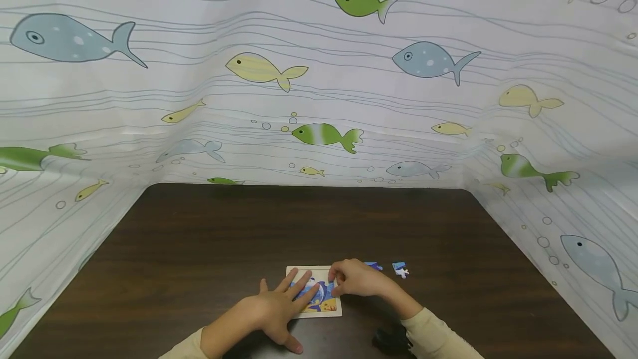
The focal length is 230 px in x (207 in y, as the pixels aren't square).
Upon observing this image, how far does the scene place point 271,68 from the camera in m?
0.42

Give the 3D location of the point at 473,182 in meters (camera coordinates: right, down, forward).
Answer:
(0.463, 0.010, 0.712)

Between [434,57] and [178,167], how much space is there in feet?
2.20

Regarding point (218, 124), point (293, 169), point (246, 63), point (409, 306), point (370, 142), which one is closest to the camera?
point (409, 306)

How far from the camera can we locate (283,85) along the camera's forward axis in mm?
454

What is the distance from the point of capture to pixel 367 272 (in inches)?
15.89

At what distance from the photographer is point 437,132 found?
21.11 inches

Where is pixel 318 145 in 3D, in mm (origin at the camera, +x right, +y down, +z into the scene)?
(-11, -95, 580)

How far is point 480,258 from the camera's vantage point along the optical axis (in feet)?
1.85

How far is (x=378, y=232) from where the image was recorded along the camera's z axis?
592 mm

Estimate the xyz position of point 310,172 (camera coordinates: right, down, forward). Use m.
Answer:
(-0.037, -0.020, 0.641)

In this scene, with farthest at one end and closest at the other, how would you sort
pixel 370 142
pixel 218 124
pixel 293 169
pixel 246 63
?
pixel 293 169, pixel 370 142, pixel 218 124, pixel 246 63

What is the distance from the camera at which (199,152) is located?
23.17 inches

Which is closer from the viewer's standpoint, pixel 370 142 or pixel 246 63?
pixel 246 63

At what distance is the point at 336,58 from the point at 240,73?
18.3 centimetres

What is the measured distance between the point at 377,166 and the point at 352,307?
37.0cm

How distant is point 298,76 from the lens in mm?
442

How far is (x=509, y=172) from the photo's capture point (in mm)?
580

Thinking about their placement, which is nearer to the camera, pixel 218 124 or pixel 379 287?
pixel 379 287

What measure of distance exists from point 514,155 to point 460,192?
0.25 meters

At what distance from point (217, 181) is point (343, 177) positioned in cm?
36.0

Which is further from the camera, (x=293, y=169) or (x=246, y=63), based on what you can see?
(x=293, y=169)

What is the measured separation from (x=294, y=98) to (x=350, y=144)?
0.18m
